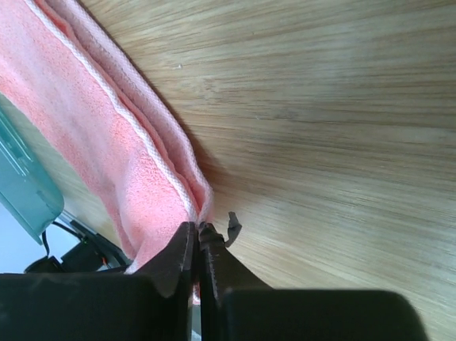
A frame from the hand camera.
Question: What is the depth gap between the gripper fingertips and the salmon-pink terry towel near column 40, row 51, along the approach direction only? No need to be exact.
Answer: Around 85 mm.

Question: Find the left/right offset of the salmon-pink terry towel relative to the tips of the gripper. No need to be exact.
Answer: Left: 87 mm.

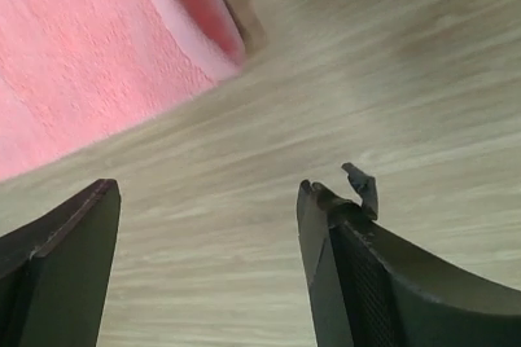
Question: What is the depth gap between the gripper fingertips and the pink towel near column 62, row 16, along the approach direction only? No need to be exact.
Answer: Around 102 mm.

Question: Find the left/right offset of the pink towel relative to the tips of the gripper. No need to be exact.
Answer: Left: 67 mm.

